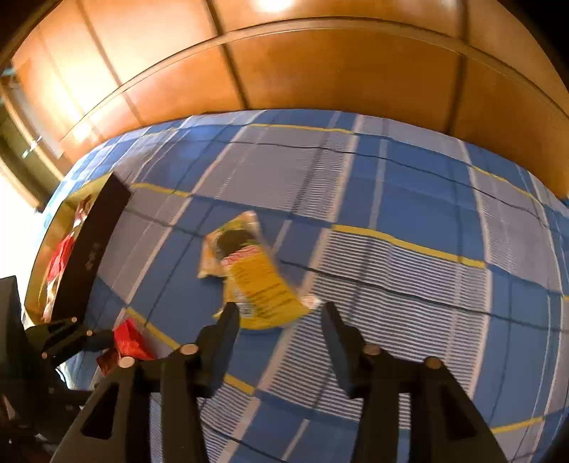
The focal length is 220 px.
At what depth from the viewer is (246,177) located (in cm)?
24.7

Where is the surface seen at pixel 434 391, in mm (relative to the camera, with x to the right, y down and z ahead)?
(51, 47, 47)

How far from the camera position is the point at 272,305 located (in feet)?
0.483

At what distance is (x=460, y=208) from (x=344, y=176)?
0.449 ft

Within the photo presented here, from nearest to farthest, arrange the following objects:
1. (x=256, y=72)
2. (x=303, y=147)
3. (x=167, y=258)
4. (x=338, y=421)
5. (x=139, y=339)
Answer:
(x=338, y=421)
(x=139, y=339)
(x=167, y=258)
(x=303, y=147)
(x=256, y=72)

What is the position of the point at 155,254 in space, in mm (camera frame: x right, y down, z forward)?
(-139, 7, 218)

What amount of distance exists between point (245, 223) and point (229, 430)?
0.577ft

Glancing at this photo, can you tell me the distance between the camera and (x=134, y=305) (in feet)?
0.623

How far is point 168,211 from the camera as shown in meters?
0.248

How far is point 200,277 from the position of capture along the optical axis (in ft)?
0.585

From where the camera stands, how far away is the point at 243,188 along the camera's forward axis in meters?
0.239

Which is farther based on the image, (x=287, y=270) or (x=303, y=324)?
(x=287, y=270)

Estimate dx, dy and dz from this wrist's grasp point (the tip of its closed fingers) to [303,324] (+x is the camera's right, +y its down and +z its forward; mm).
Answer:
(16, 21, 28)

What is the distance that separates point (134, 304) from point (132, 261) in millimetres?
57

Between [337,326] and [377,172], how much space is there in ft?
0.618

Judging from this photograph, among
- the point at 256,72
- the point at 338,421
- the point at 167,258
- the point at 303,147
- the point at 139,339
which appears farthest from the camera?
the point at 256,72

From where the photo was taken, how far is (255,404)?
130mm

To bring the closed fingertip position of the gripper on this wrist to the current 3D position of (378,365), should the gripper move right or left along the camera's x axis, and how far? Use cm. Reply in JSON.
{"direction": "right", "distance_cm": 3.4}

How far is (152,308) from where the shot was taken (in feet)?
0.607

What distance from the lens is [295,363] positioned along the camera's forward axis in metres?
0.143

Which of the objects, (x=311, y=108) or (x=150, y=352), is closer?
(x=150, y=352)

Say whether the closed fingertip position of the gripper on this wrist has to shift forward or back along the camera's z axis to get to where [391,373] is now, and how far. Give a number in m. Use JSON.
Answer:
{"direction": "back", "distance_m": 0.070}

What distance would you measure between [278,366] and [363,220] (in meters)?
0.144

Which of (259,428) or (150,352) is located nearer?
(259,428)

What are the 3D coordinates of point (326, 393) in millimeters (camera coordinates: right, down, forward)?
(33, 101, 127)

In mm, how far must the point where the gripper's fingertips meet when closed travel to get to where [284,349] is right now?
43

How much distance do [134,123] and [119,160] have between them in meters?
0.212
